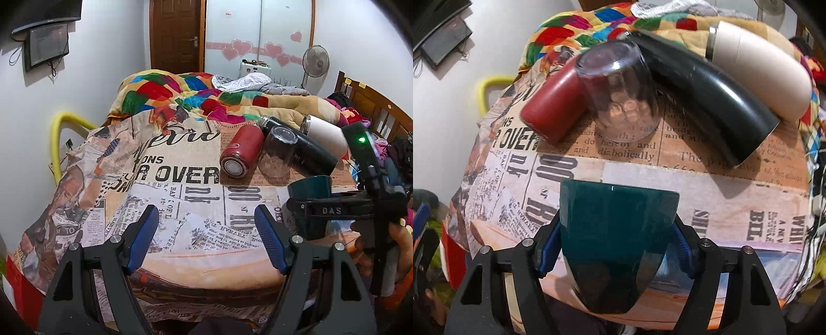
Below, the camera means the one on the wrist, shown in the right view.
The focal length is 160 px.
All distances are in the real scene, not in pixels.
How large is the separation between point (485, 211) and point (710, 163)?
326 mm

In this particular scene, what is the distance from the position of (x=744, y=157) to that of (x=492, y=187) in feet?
1.07

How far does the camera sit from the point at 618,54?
0.10m

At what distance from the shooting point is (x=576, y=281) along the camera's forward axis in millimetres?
71

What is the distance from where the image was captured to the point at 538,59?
1.436 feet

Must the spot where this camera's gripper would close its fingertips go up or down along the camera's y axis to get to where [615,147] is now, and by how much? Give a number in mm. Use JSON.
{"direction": "up", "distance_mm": 60}

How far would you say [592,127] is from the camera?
7.16 inches

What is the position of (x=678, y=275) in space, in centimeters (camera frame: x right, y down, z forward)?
(5.3, 8.8, 10.6)

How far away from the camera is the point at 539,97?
0.14 meters

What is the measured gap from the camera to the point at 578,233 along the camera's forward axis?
0.07 m

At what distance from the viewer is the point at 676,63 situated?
0.11m

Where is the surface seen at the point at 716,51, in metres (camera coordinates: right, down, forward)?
(0.106, -0.124, 0.105)

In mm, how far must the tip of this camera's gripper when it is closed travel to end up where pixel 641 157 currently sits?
60

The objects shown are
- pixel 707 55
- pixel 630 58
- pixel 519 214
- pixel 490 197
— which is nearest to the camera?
pixel 630 58

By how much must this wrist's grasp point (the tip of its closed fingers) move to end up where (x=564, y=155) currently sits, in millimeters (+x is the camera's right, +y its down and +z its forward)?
(-59, -53, 50)

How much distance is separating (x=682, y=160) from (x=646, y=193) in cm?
9.1

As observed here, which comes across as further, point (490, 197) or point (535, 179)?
point (490, 197)

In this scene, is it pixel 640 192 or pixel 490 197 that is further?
pixel 490 197

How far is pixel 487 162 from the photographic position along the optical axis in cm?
24.1

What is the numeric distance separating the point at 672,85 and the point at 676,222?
0.373 feet

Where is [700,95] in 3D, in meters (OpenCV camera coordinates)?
(0.067, -0.058, 0.101)

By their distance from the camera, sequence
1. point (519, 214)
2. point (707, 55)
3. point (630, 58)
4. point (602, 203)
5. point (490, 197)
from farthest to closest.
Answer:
point (490, 197) → point (519, 214) → point (707, 55) → point (630, 58) → point (602, 203)

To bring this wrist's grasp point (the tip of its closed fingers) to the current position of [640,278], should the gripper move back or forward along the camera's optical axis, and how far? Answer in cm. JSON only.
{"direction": "back", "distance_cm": 5.8}

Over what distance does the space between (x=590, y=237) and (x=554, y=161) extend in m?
0.14

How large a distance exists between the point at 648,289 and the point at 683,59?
203mm

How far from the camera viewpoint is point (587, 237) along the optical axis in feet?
0.22

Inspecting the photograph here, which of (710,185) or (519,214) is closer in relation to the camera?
(710,185)
